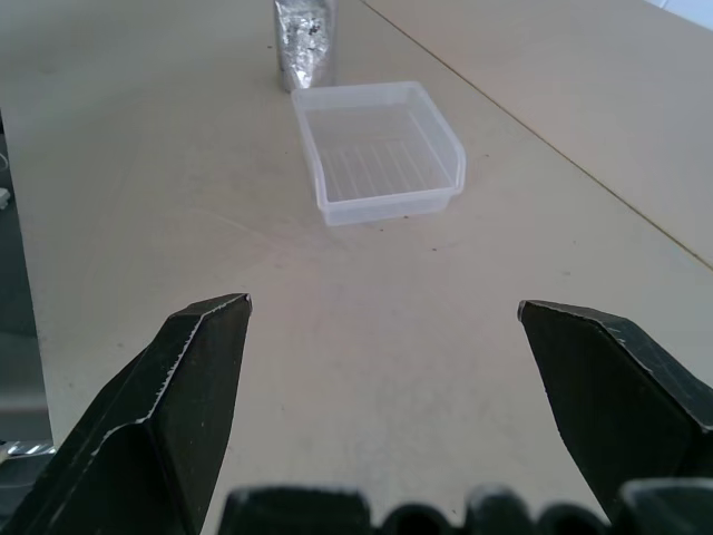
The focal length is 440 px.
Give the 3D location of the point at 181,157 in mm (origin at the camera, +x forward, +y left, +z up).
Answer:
(332, 128, 82)

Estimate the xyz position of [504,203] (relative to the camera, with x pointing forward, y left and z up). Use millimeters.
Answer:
(328, -115, 47)

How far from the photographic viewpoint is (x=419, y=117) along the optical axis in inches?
13.58

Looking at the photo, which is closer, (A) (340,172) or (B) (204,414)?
(B) (204,414)

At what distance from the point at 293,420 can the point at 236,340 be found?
13.2cm

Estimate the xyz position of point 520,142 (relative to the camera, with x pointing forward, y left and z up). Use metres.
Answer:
(0.380, -0.148, 0.108)

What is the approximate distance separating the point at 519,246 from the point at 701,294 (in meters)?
0.120

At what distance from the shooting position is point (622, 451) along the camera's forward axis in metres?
0.071

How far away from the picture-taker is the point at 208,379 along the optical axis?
77mm

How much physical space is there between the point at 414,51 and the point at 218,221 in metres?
0.307

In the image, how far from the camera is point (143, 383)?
63mm

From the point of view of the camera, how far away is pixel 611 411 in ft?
0.240

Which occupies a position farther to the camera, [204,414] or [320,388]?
[320,388]

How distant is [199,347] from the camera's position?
0.073m

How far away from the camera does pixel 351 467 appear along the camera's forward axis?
20.4cm

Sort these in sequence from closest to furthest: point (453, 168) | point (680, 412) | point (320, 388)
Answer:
point (680, 412) → point (320, 388) → point (453, 168)

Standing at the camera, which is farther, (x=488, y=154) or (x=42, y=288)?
(x=488, y=154)

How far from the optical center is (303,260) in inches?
11.00

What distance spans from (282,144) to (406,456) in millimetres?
252

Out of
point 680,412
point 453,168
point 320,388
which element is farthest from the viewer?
point 453,168

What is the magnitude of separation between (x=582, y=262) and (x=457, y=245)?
0.085 m

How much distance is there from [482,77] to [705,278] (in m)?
0.273

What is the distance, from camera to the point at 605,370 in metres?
0.074
